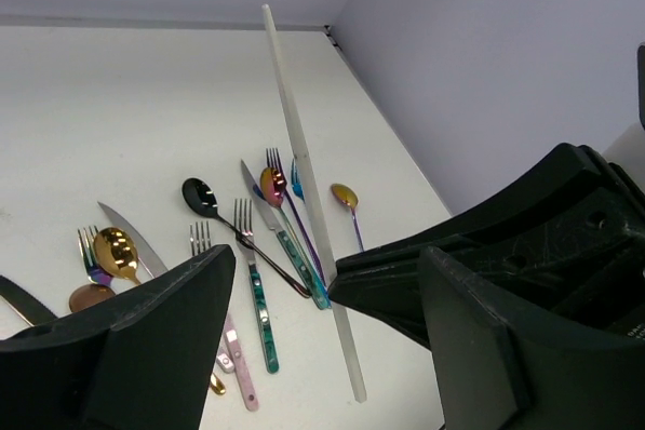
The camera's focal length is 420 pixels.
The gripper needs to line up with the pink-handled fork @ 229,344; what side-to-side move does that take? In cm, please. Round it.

left 11

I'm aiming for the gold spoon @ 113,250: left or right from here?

left

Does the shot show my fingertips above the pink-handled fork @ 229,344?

Yes.

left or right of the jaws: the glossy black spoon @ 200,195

left

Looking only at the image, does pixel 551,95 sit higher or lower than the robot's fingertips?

Higher.

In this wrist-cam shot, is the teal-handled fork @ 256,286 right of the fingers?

No.

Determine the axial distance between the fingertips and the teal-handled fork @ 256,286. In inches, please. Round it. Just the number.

6

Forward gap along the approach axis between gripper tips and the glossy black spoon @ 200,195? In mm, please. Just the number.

253

